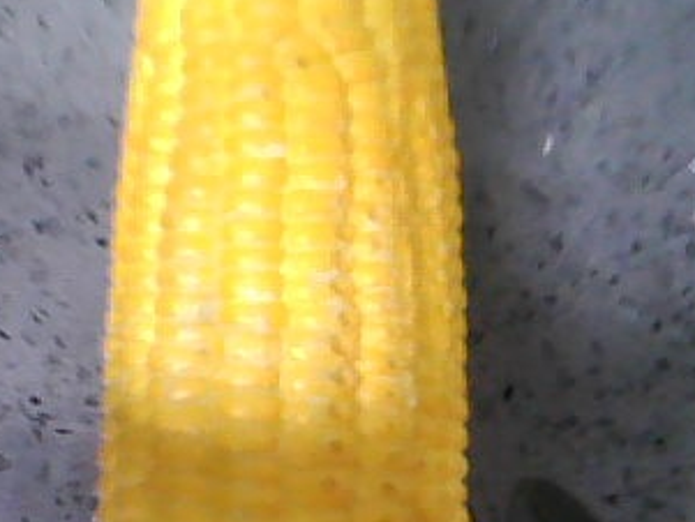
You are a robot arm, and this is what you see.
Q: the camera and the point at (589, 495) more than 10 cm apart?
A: yes
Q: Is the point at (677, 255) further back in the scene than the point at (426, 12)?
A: yes
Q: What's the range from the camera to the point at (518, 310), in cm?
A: About 19 cm from the camera.
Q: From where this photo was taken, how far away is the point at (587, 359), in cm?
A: Estimated at 19 cm.
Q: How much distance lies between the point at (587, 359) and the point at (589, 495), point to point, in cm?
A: 2 cm or so.
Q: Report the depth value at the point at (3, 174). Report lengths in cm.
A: Roughly 18 cm.
